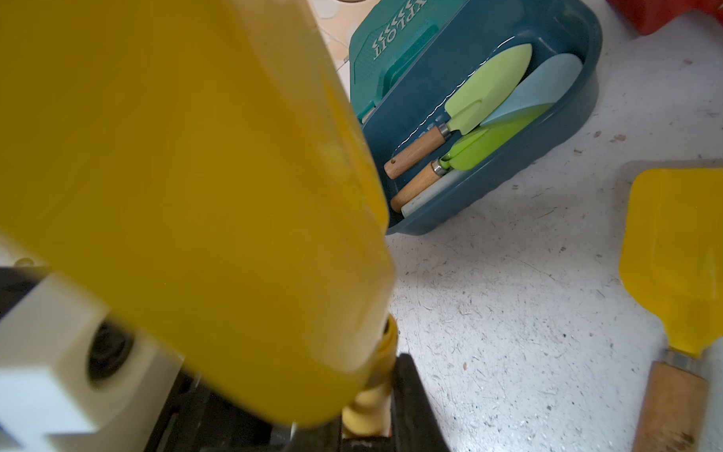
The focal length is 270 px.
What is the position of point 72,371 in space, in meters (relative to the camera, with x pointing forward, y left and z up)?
(0.061, 0.066, -0.031)

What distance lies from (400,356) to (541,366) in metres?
0.18

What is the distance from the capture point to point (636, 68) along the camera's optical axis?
19.9cm

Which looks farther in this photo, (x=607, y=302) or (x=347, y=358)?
(x=607, y=302)

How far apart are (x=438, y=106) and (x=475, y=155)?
107 mm

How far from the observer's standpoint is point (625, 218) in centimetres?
18.8

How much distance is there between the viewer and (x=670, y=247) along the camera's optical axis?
15.9 centimetres

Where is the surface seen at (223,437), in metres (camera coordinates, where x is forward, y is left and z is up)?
(0.115, 0.059, -0.085)

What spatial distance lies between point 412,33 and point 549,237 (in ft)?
0.88

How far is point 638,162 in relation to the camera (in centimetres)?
18.8

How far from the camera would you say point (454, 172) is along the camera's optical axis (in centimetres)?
26.1

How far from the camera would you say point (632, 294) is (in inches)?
6.72

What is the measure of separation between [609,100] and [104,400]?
326mm

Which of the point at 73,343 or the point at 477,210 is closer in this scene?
the point at 73,343

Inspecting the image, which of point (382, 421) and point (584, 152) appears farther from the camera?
point (584, 152)

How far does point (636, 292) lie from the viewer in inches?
6.67

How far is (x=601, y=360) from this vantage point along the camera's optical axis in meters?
0.18
